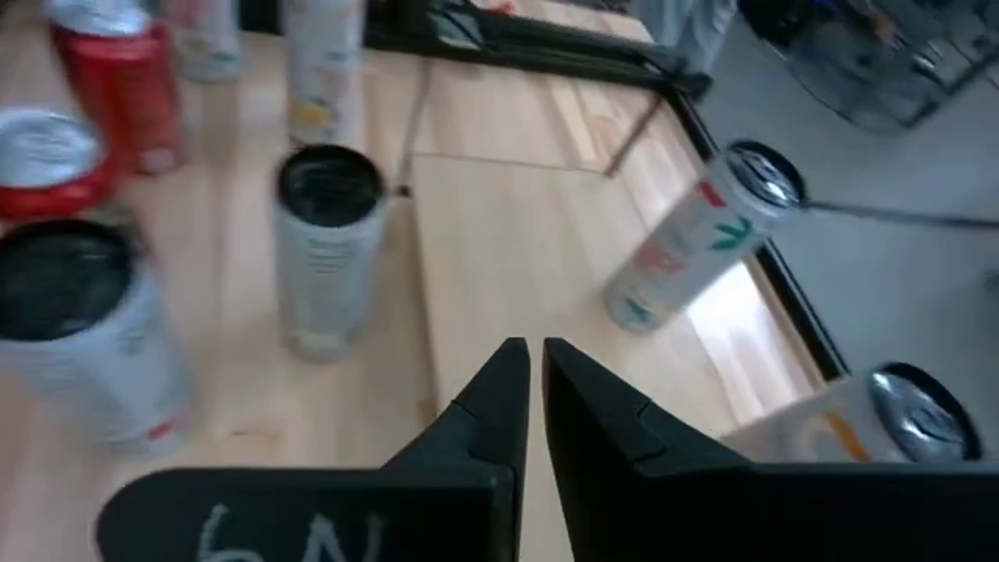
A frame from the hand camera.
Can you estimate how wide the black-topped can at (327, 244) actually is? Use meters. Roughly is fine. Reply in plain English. Side to side, the width of the black-topped can at (327, 244) is about 0.05 m.
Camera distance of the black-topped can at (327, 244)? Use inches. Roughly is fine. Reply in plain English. The black-topped can at (327, 244) appears at a camera distance of 10 in.
